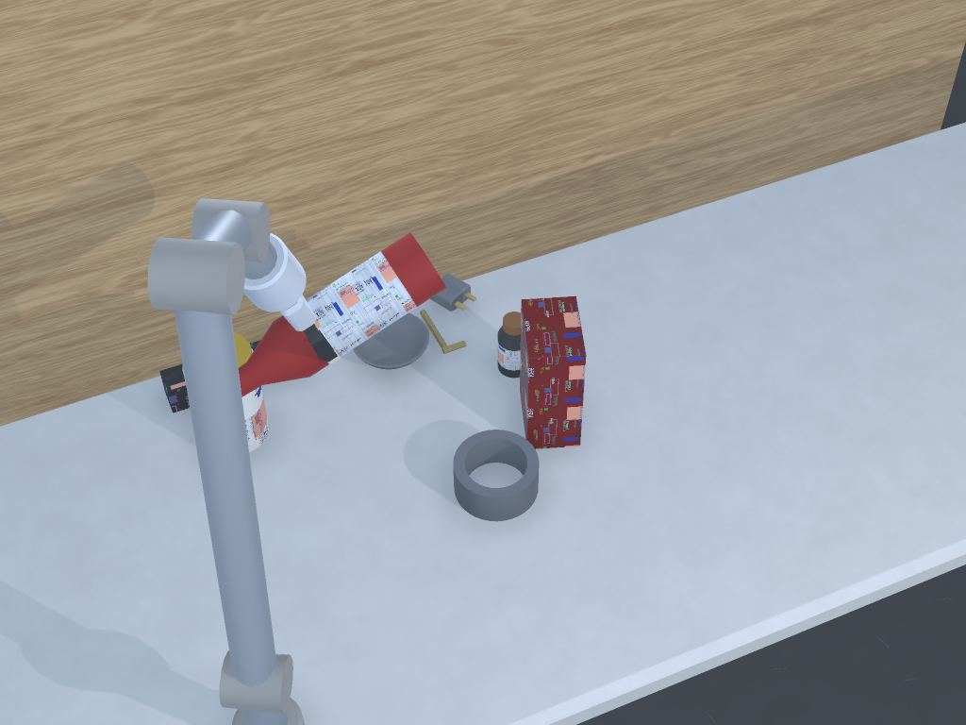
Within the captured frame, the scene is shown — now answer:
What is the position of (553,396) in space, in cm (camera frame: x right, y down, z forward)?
(8.5, 4.0, 174.8)

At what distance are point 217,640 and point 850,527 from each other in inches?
29.81

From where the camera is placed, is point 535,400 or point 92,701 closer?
point 92,701

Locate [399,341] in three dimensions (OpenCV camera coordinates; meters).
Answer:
(-0.112, -0.028, 1.944)

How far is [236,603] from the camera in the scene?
4.476 ft

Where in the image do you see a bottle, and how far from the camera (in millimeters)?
(509, 345), 1858 millimeters

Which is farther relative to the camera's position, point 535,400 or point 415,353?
point 415,353

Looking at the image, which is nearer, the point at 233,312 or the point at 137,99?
the point at 233,312

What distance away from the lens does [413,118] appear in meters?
2.24

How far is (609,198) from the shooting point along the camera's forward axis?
2553 millimetres

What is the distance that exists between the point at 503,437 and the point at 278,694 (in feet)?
1.54

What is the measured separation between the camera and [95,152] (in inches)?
80.43

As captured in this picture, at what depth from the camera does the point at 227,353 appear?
1.18 metres

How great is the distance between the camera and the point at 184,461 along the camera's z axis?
1.81 meters

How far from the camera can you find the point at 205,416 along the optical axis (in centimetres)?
121.6

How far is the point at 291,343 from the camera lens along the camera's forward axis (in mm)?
1617

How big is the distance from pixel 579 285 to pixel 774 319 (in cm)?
27.0

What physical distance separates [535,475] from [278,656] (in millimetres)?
415
